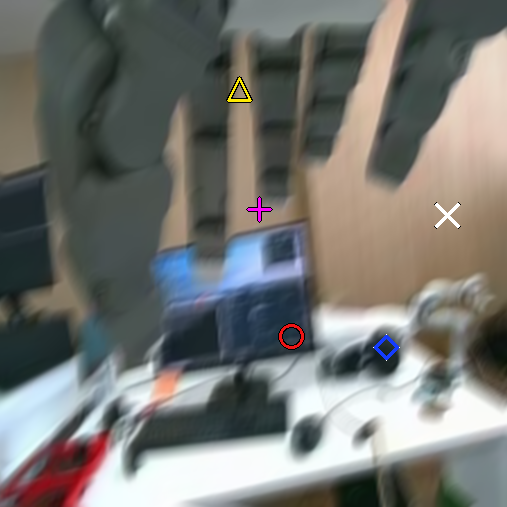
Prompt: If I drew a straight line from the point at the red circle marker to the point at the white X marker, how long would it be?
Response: Approximately 2.38 m.

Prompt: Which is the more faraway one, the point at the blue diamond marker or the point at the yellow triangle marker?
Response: The point at the yellow triangle marker.

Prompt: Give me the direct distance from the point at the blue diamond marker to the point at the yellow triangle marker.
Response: Approximately 2.33 m.

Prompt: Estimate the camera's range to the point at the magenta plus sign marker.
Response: Approximately 2.80 m.

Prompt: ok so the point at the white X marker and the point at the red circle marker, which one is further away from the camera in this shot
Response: The point at the white X marker.

